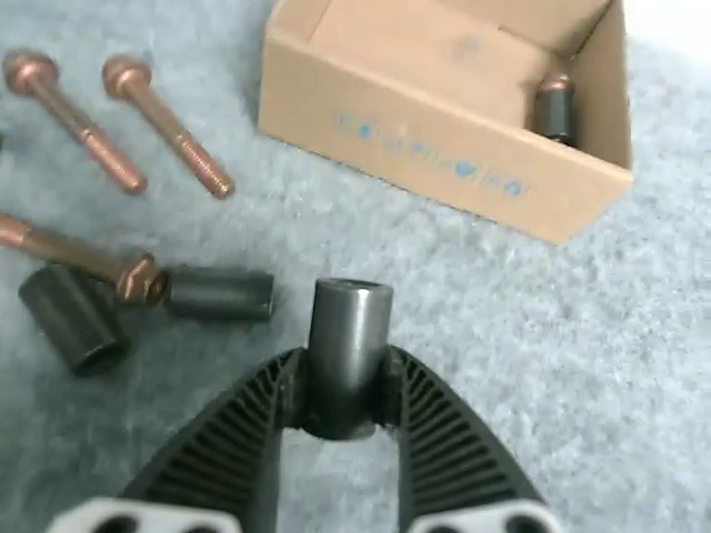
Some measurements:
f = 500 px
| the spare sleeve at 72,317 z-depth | 0.16 m |
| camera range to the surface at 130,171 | 0.20 m |
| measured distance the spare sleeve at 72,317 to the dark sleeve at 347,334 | 0.09 m |
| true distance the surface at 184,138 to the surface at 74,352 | 0.10 m |
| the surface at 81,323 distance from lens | 0.16 m |
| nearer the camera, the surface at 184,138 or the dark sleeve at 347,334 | the dark sleeve at 347,334 |
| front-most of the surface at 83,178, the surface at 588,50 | the surface at 83,178 |
